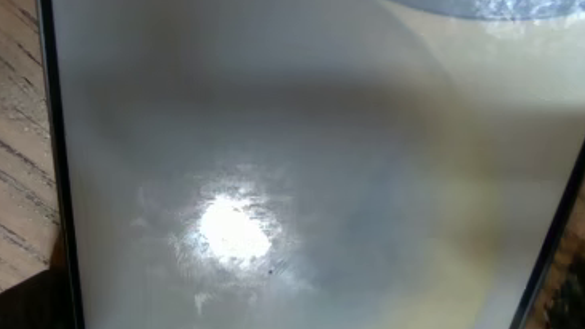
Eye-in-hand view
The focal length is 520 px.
What move in the gripper's own frame would carry the fingertips to the phone near [347, 3]? Round it. Reply in plain English.
The three-part move needed to put the fingertips on the phone near [347, 3] is 0.00 meters to the right, 0.06 meters up and 0.00 meters back.
